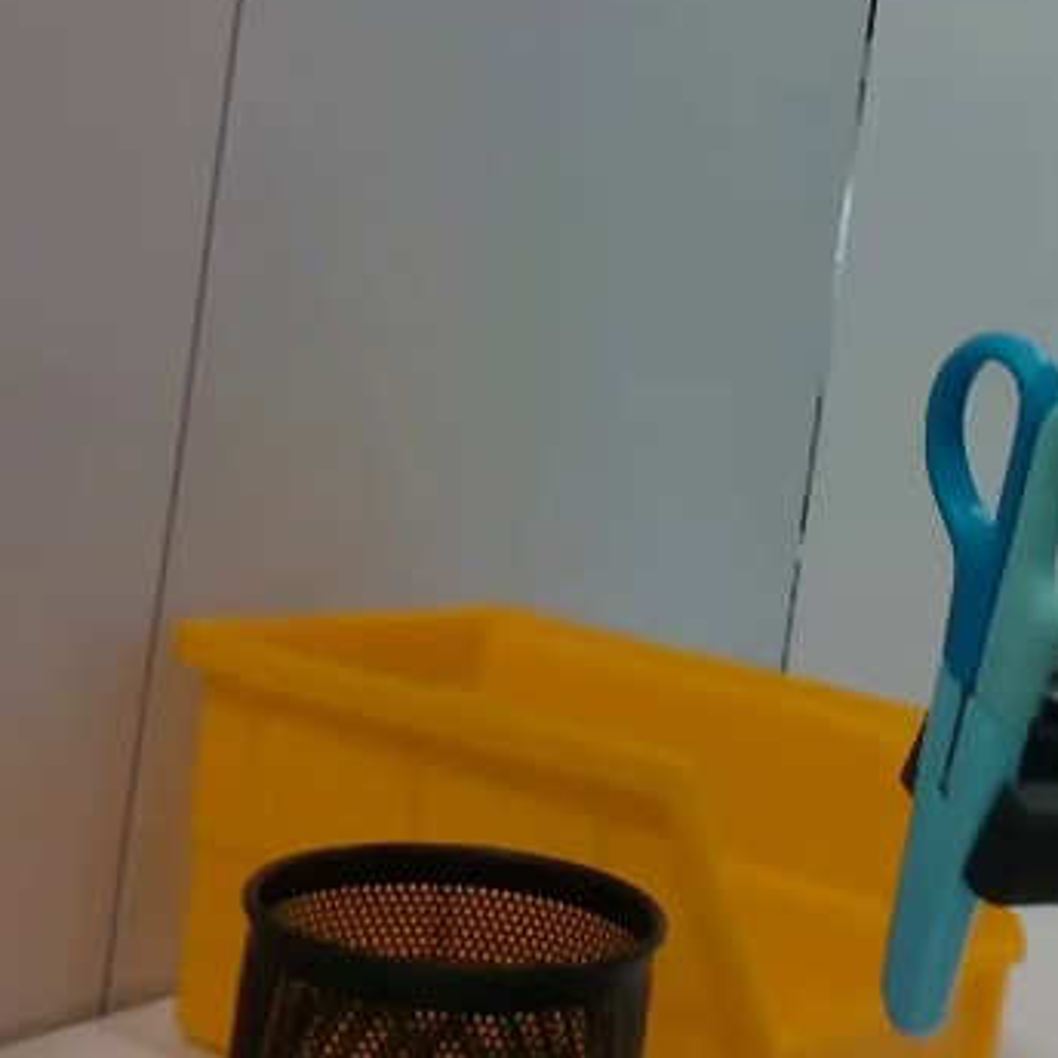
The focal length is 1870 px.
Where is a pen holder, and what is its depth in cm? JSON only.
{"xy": [416, 973], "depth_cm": 33.7}
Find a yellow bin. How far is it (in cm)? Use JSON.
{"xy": [751, 994], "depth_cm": 43.3}
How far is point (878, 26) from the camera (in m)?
0.946
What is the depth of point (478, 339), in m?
0.699
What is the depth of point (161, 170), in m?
0.561
